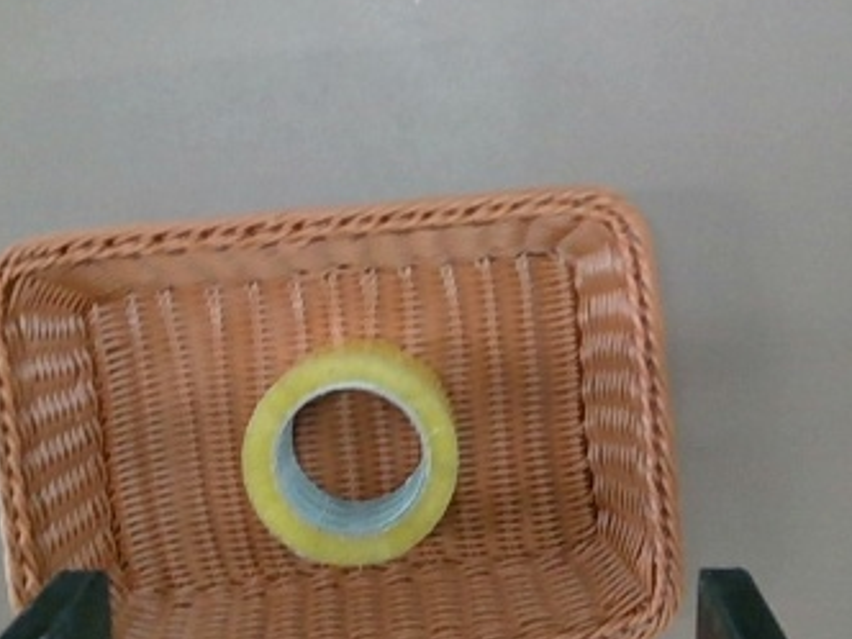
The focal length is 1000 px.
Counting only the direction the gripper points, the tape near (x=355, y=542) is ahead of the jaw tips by 34.8 centimetres.
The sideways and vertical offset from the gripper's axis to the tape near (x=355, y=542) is 5.1 centimetres left and 14.1 centimetres down.
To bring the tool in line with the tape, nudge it left.
